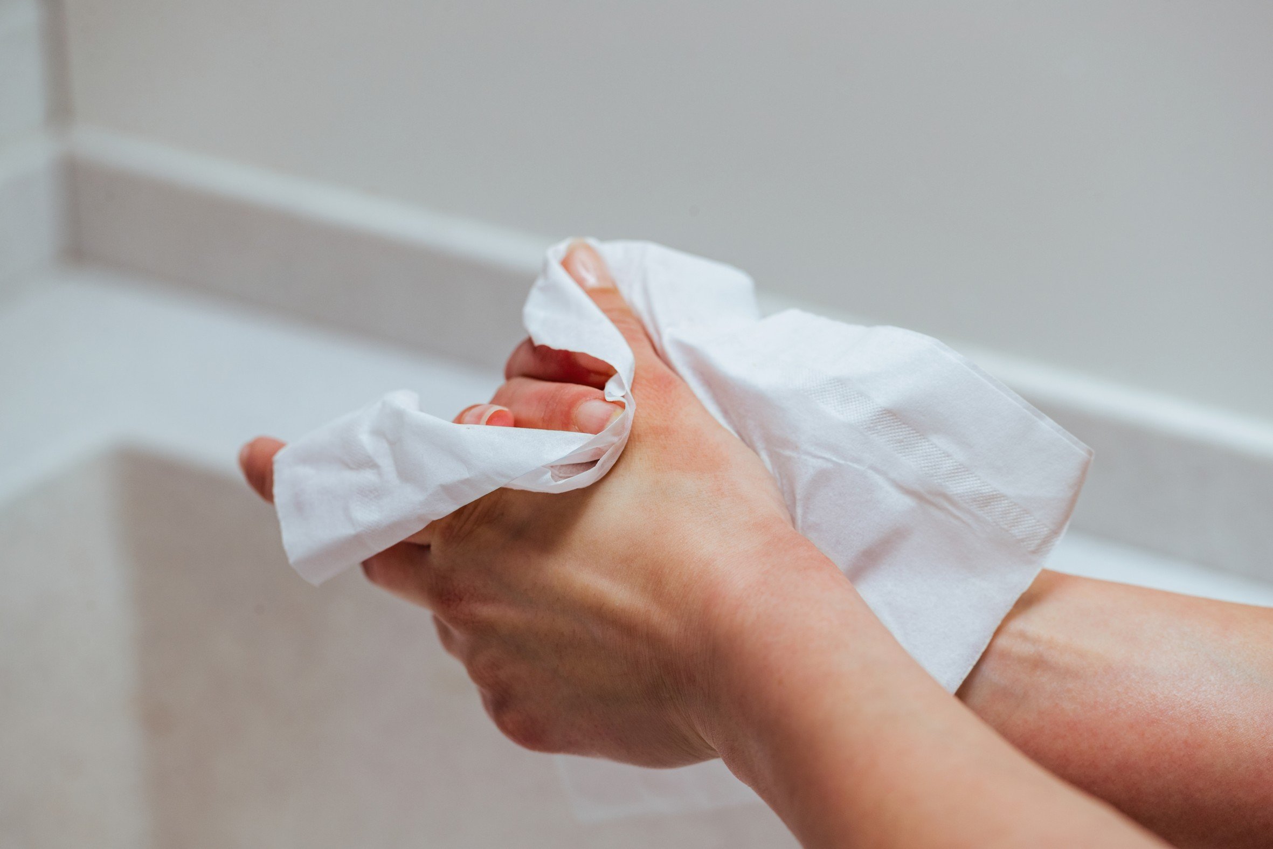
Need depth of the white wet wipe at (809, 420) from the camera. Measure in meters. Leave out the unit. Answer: 0.462
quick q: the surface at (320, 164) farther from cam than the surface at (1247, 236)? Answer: Yes
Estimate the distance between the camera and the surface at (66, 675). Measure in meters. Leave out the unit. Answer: 0.638
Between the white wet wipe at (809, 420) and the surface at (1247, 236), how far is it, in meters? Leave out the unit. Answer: 0.189
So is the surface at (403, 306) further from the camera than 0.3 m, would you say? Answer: Yes
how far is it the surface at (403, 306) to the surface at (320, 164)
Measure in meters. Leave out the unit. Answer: 0.065
